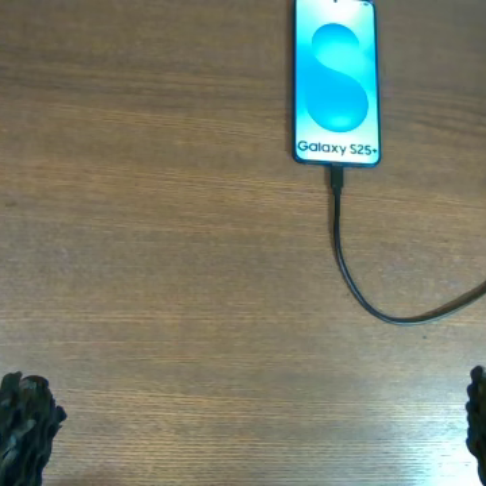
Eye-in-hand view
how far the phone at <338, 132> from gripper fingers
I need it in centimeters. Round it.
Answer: It's 31 centimeters.
